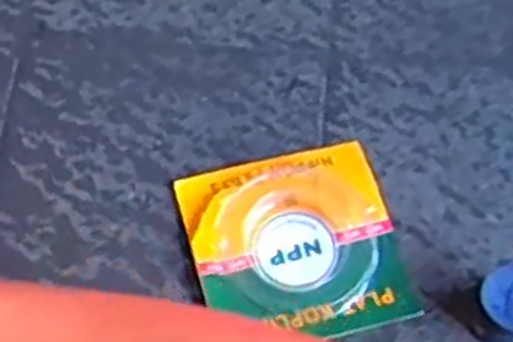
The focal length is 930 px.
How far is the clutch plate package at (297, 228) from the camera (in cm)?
81.1
